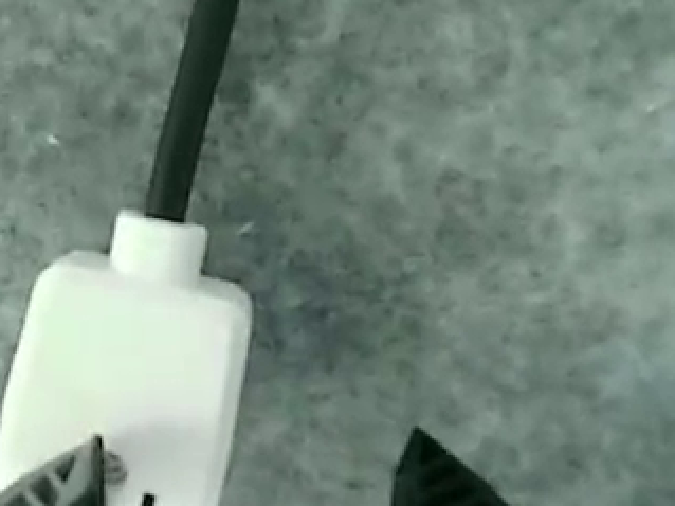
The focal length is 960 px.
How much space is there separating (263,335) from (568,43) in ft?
0.16

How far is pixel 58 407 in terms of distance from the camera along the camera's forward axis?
0.11 metres

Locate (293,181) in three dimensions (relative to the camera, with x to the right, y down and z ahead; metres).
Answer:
(-0.005, -0.008, 0.115)

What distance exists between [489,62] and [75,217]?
5.1 centimetres

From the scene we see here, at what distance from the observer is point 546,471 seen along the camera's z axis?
4.97 inches

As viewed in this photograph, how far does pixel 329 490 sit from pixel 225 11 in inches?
2.39

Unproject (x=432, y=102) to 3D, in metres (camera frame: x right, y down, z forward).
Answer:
(0.010, -0.017, 0.113)

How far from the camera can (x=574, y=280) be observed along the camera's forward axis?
12.0 cm

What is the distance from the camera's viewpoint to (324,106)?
0.11 metres

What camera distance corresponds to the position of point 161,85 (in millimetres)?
112

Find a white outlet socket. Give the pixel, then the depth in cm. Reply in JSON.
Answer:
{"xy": [130, 367], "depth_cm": 11.0}

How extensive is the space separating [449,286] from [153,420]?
1.53 inches

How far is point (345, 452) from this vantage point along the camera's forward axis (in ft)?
0.40

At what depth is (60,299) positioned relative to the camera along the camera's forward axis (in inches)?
4.27

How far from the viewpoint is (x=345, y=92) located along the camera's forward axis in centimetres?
11.2

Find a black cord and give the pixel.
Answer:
(210,24)
